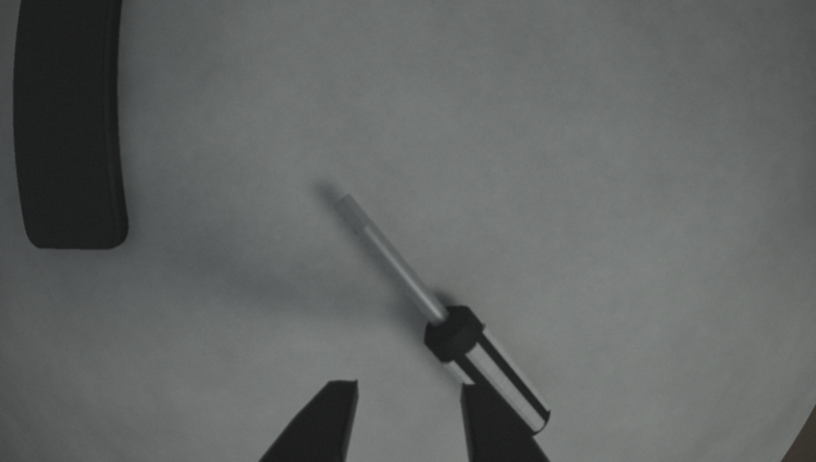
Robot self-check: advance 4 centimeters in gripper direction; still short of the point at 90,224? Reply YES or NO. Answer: NO
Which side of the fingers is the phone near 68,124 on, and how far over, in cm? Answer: Left: 13.4 centimeters
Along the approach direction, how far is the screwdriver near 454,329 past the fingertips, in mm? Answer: Roughly 17 millimeters
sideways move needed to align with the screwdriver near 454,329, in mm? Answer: Right: 13 millimeters
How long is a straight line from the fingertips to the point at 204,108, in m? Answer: Roughly 0.108 meters
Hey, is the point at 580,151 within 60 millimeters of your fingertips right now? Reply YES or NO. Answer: NO
